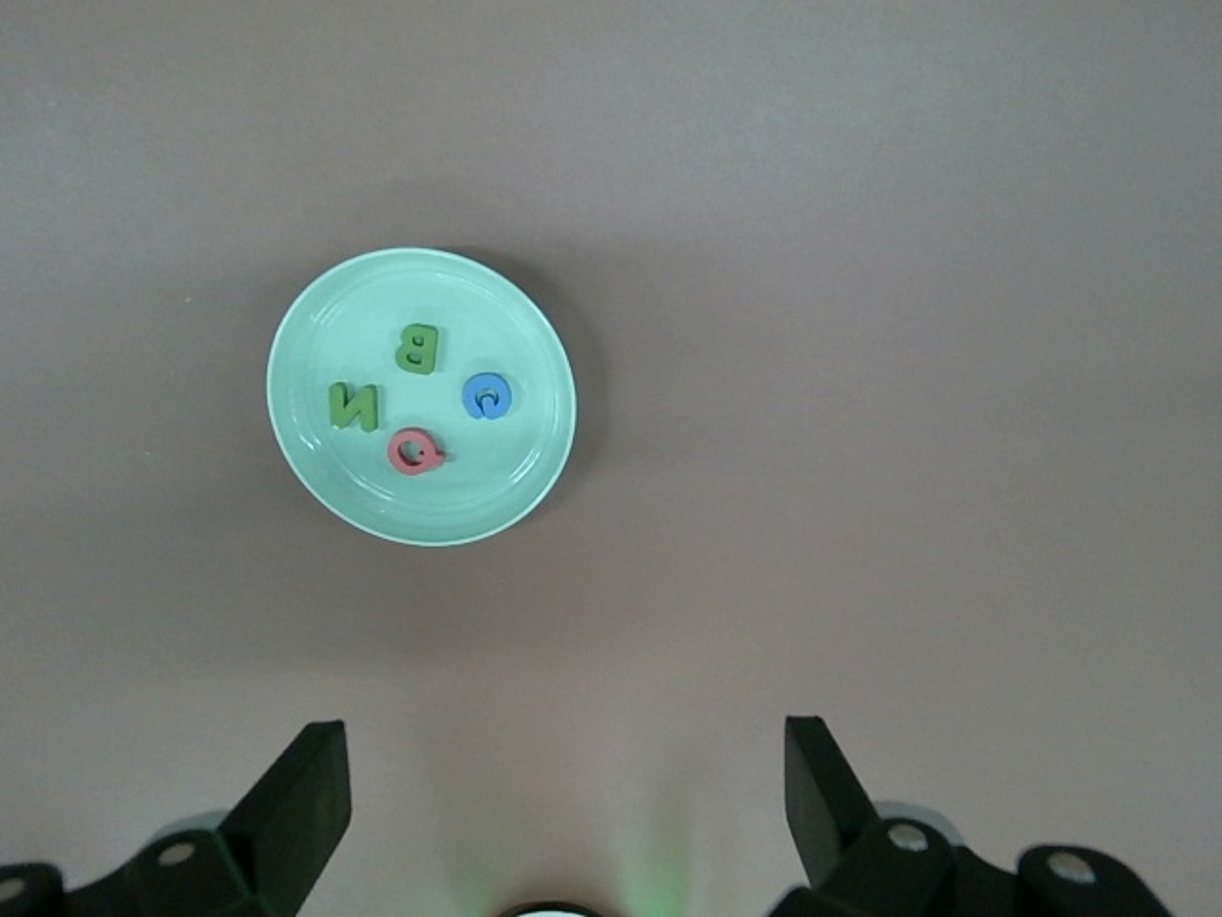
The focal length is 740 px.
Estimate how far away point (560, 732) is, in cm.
59.4
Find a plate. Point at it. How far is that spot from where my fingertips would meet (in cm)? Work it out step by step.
Where the fingertips would meet: pixel (566, 730), depth: about 16.4 cm
Plate: pixel (422, 396), depth: about 49.6 cm
Forward = object depth - fingertip depth = 49.6 - 16.4 = 33.2 cm
Right of the fingertips: about -11.8 cm
Down from the fingertips: about -10.3 cm
Straight-line distance = sqrt(forward^2 + right^2 + down^2) = sqrt(33.2^2 + (-11.8)^2 + (-10.3)^2) = 36.7 cm
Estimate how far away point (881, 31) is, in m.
0.43
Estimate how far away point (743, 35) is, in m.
0.43
